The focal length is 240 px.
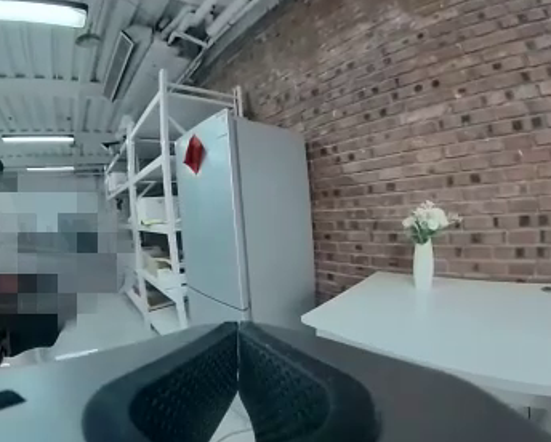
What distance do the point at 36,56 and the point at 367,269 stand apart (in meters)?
3.612

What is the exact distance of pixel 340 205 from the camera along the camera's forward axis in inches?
50.77

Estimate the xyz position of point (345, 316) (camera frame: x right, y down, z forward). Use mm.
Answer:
(225, 302, 748)

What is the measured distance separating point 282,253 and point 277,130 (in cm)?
60.5

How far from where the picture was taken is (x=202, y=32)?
1620mm

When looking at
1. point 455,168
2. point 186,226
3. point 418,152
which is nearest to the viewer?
point 455,168

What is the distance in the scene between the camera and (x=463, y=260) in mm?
897

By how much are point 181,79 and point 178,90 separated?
1.036m

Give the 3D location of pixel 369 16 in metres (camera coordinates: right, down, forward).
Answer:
(0.513, -1.029, 0.994)

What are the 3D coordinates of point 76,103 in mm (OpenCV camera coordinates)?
(-3003, -1806, 2729)

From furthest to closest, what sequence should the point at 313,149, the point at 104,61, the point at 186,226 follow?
1. the point at 104,61
2. the point at 313,149
3. the point at 186,226

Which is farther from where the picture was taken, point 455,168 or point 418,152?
point 418,152

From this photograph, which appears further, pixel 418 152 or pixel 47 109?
pixel 47 109

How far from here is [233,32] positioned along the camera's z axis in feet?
5.639

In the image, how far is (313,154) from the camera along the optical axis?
137.3 centimetres

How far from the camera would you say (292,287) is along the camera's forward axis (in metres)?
1.229

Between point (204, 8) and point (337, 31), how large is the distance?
0.926m

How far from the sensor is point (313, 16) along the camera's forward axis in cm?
121.3

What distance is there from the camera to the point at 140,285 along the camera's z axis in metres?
2.039

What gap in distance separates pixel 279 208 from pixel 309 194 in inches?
13.33

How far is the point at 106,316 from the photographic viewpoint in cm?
230.5

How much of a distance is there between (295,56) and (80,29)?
2.073m

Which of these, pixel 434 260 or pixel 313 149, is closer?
pixel 434 260
